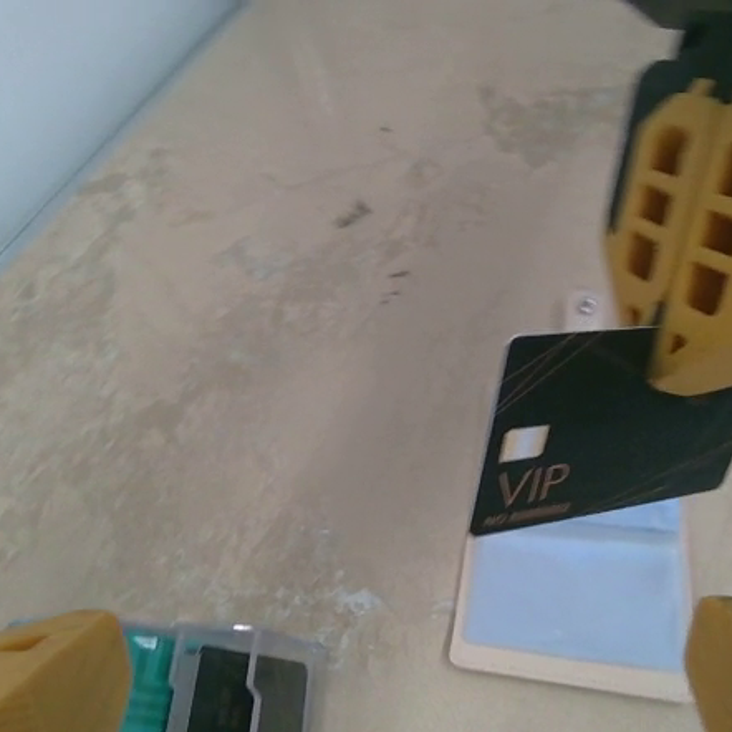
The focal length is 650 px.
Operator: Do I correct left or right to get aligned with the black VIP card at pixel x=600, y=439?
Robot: Right.
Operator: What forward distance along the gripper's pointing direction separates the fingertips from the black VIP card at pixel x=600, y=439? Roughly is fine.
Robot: 0.07 m.
